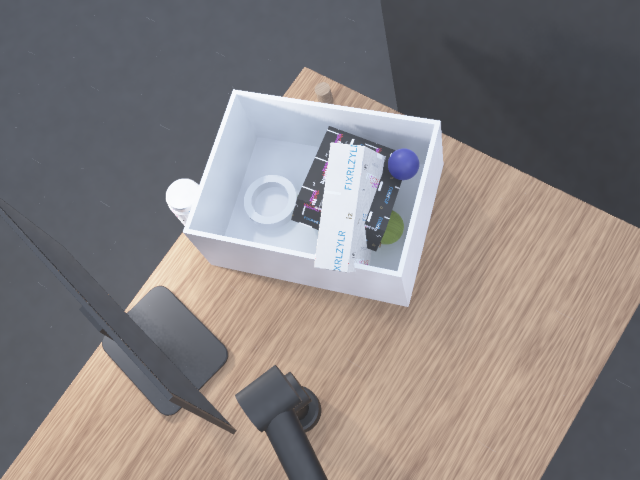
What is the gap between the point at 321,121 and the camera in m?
1.503

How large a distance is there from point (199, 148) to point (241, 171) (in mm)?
863

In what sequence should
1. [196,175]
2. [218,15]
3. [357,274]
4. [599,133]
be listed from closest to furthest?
[357,274], [599,133], [196,175], [218,15]

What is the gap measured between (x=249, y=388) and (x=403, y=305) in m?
0.493

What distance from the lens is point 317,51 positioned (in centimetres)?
247.7

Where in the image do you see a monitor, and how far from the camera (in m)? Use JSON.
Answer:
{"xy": [155, 321], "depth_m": 1.523}

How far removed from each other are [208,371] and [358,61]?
1298mm

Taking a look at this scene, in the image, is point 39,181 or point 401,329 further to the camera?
point 39,181

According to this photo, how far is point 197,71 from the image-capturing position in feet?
8.298

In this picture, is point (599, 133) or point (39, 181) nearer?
point (599, 133)

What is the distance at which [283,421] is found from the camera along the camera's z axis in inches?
40.62

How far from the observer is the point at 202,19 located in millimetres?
2604

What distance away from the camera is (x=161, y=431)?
145.0cm

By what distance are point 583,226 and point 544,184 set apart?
0.360 feet

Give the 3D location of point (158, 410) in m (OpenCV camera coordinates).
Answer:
(-0.299, 0.316, 1.456)

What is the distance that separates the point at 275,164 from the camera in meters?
1.614

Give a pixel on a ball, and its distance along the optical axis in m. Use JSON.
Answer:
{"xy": [403, 164], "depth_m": 1.384}

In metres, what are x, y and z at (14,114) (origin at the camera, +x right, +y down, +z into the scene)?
(-1.008, -0.414, 2.594)

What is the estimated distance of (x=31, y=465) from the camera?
1469mm
